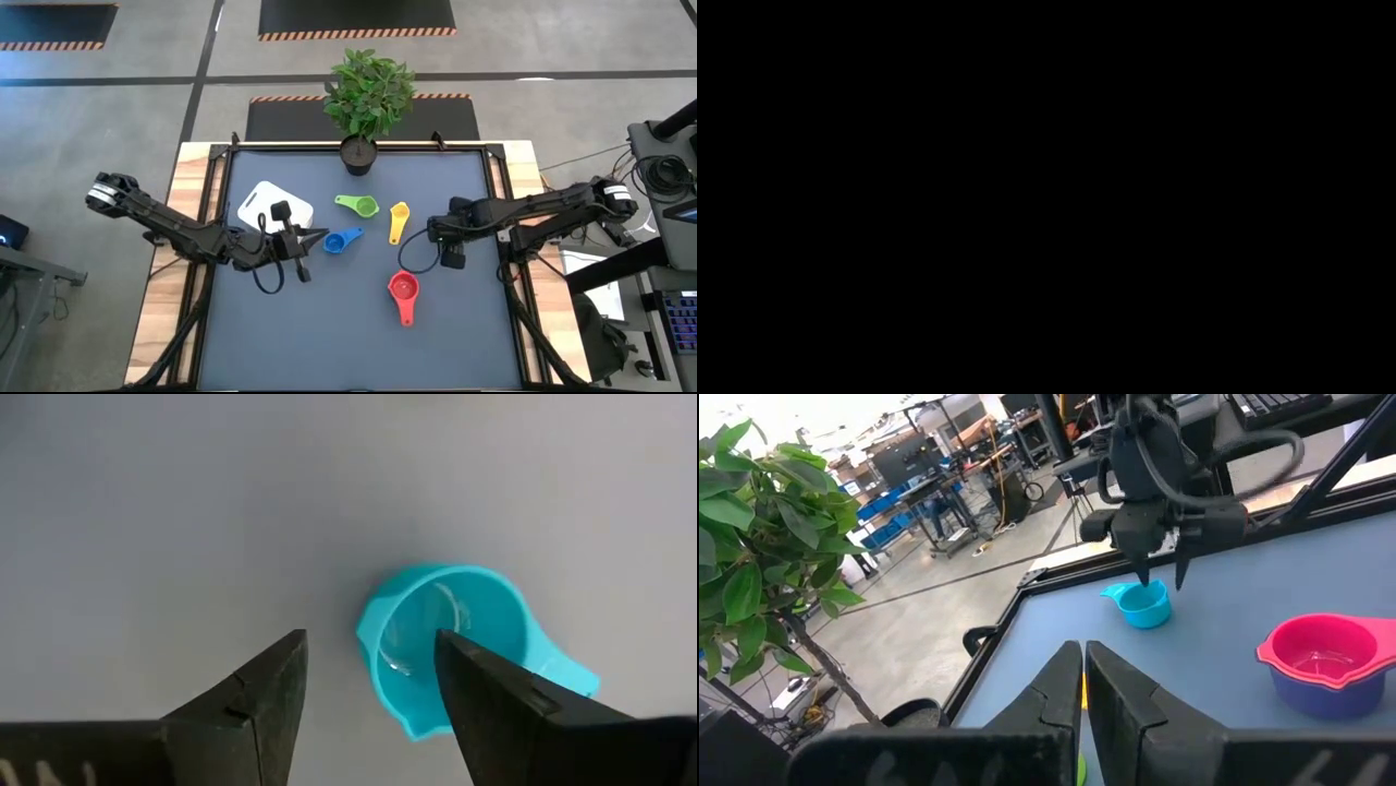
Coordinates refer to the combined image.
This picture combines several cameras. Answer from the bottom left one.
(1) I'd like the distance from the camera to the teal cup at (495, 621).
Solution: About 16.3 cm.
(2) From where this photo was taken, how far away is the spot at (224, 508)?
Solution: That's 15.7 cm.
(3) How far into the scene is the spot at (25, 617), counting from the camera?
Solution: Estimated at 14.9 cm.
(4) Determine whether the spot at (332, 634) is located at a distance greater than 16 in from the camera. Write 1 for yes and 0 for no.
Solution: 0
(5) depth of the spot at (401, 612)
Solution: It's roughly 17.9 cm from the lens.
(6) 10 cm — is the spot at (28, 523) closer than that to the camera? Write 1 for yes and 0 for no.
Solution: 0
